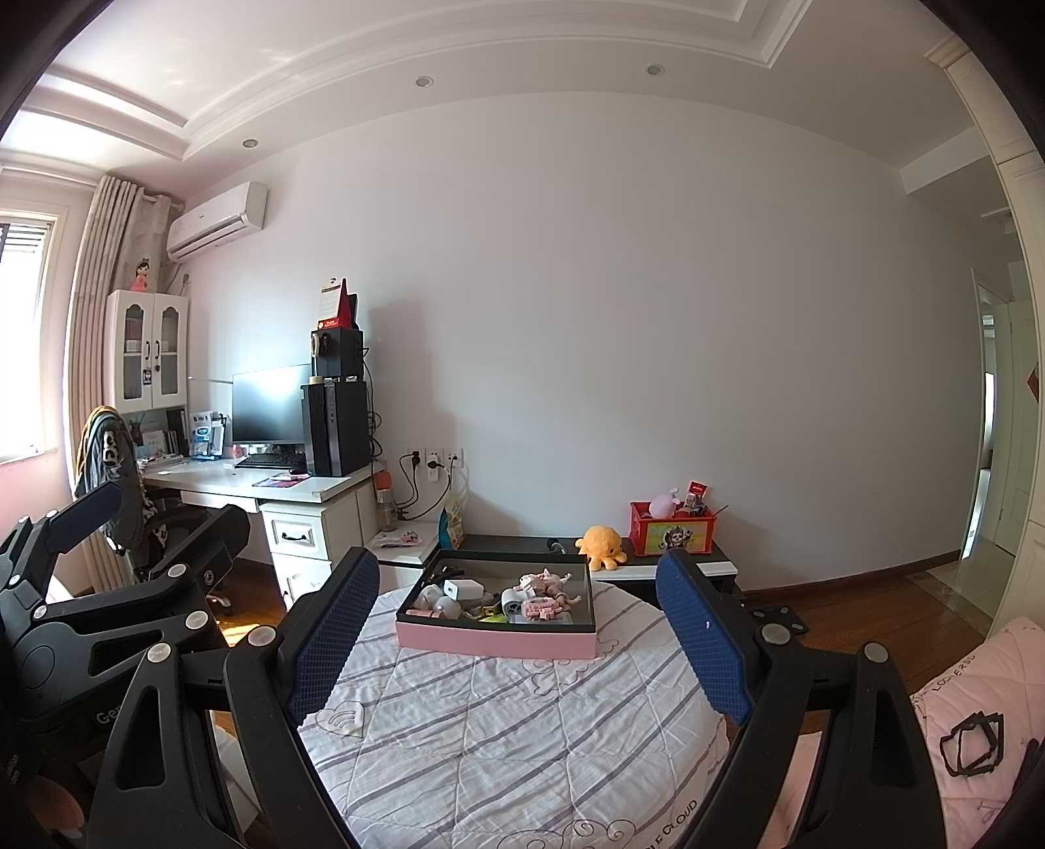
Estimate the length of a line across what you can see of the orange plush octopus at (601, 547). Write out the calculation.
Physical span ~ 18.2 cm
Edges: (589, 527), (614, 569)
Apparent span = sqrt((614 - 589)**2 + (569 - 527)**2) = 49 px
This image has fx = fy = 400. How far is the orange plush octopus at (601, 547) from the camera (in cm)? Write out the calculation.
Depth = focal length * physical span / apparent span = 400 * 18.2 / 49 = 148.6 cm
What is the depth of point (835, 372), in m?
1.486
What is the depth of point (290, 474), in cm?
148.6
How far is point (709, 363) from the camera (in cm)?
156.7
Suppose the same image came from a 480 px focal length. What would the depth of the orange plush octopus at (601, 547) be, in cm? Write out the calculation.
Depth = focal length * physical span / apparent span = 480 * 18.2 / 49 = 178.3 cm
